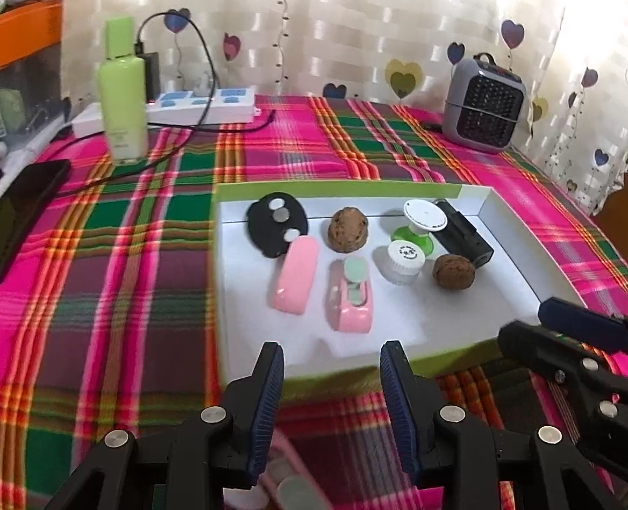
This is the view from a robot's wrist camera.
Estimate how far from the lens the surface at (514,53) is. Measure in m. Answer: The camera is 0.491 m from the surface at (514,53).
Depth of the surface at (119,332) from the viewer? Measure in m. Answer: About 0.165 m.
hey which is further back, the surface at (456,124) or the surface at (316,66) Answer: The surface at (316,66).
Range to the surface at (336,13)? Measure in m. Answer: I'd say 0.421 m.
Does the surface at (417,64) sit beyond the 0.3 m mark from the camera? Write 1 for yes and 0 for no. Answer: 1
